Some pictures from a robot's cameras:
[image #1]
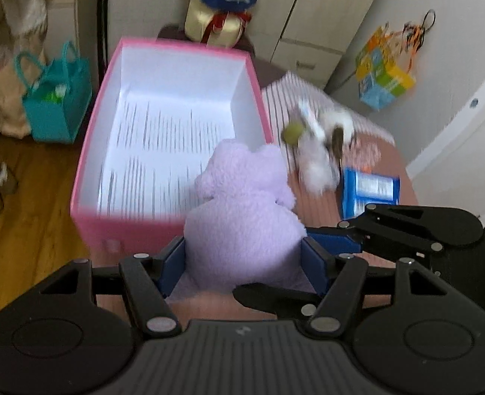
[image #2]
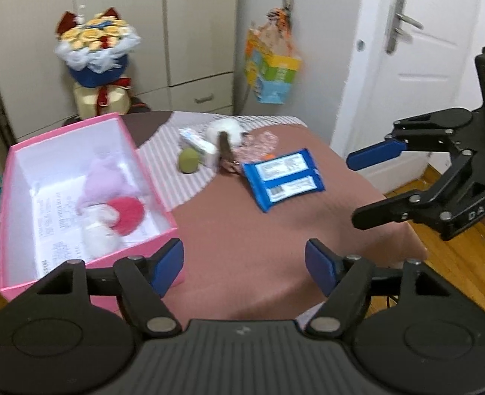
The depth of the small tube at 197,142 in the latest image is 49.2 cm.
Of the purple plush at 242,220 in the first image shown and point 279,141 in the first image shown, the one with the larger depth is point 279,141 in the first image shown.
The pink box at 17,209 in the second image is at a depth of 31.2 cm.
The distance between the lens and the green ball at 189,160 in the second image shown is 47.8 cm.
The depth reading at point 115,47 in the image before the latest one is 92.0 cm.
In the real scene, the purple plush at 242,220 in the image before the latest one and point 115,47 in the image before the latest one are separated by 111.3 cm, point to point.
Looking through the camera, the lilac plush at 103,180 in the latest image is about 41.5 cm away.
